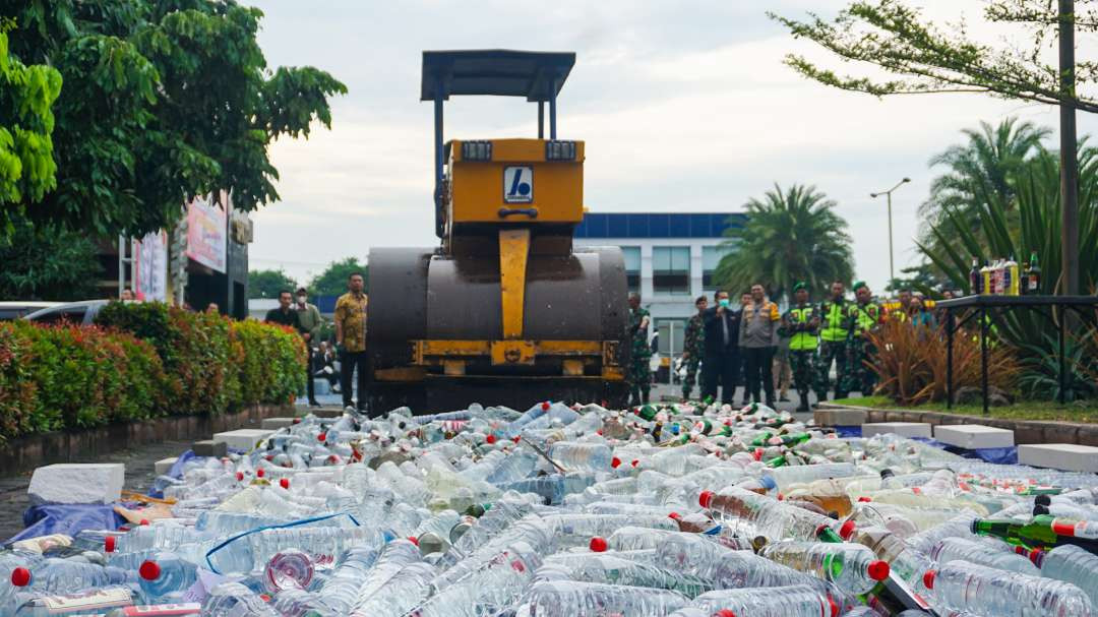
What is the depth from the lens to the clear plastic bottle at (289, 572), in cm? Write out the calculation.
Edge pixels: (264, 569), (315, 569)
Real size across the line of sight ≈ 18.2 cm
Apparent size = 315 - 264 = 51 px
Focal length ≈ 1260 px
Distance from the camera = focal length × real size / apparent size = 1260 × 18.2 / 51 = 449.6 cm
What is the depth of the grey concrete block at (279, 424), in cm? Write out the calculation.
Edge pixels: (260, 423), (293, 423)
Real size across the line of sight ≈ 31.7 cm
Apparent size = 293 - 260 = 33 px
Distance from the camera = focal length × real size / apparent size = 1260 × 31.7 / 33 = 1210.4 cm
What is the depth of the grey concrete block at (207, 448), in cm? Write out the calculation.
Edge pixels: (190, 447), (228, 448)
Real size across the line of sight ≈ 28.2 cm
Apparent size = √((228 - 190)² + (448 - 447)²) = 38 px
Distance from the camera = focal length × real size / apparent size = 1260 × 28.2 / 38 = 935.1 cm
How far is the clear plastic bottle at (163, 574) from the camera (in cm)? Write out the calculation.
Edge pixels: (137, 577), (196, 577)
Real size across the line of sight ≈ 21.3 cm
Apparent size = 196 - 137 = 59 px
Distance from the camera = focal length × real size / apparent size = 1260 × 21.3 / 59 = 454.9 cm
